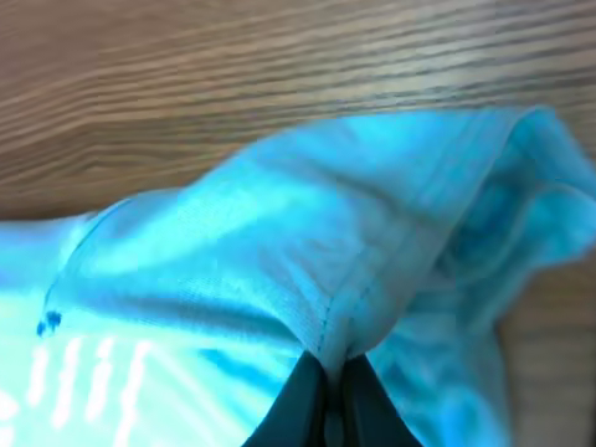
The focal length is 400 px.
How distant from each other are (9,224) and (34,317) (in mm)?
52

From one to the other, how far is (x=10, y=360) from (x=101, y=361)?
0.067 metres

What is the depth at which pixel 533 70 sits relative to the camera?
129 millimetres

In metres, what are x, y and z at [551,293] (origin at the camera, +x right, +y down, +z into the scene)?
(0.093, 0.026, 0.139)

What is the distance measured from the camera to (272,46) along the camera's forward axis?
0.529ft

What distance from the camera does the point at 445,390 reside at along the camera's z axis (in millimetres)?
153

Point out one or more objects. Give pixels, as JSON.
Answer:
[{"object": "shirt", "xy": [349, 273]}]

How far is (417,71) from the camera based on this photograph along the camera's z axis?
0.469 ft

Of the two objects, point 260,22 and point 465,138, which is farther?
point 260,22

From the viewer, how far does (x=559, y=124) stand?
0.129 meters

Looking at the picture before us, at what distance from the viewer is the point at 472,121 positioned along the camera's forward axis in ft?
0.454

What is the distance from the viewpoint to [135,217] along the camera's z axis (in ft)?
0.636

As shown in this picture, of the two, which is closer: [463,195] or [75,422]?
[463,195]

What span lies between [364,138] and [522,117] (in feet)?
0.183

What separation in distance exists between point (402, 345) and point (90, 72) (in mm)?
186

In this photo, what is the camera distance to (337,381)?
0.078 meters

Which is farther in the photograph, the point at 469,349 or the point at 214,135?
the point at 214,135

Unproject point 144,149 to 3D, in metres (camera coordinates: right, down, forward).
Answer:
(-0.070, -0.034, 0.192)
